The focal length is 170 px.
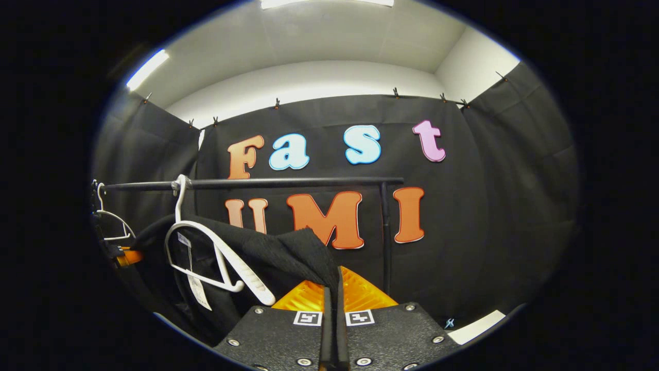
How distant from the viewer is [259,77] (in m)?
1.294

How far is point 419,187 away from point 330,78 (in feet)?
4.093

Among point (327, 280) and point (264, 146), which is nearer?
point (327, 280)

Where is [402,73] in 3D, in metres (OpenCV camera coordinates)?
(0.800, -1.453, 1.248)

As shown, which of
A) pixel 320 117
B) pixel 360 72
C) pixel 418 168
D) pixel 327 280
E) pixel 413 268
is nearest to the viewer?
pixel 327 280

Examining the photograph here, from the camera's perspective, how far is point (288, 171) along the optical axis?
0.930 meters

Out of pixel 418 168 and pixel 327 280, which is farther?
pixel 418 168

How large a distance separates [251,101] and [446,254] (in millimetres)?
1985

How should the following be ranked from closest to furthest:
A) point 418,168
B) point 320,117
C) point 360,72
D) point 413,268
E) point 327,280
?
1. point 327,280
2. point 413,268
3. point 418,168
4. point 320,117
5. point 360,72

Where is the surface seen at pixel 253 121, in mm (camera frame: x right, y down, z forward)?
(-606, -598, 1074)

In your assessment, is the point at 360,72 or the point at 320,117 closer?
the point at 320,117

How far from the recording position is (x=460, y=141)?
83.9 cm

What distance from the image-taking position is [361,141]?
909 millimetres

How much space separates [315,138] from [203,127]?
124.1 centimetres

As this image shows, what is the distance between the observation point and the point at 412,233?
30.41 inches

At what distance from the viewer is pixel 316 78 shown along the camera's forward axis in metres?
1.163

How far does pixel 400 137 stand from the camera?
2.920 ft

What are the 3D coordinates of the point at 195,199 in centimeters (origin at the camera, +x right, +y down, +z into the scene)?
(-105.7, 8.9, 95.8)

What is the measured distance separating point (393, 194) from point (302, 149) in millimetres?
593

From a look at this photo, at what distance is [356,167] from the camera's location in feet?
2.897

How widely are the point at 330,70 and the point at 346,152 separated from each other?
3.760ft

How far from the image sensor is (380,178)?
0.364 meters

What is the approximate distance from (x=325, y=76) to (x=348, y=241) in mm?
1537
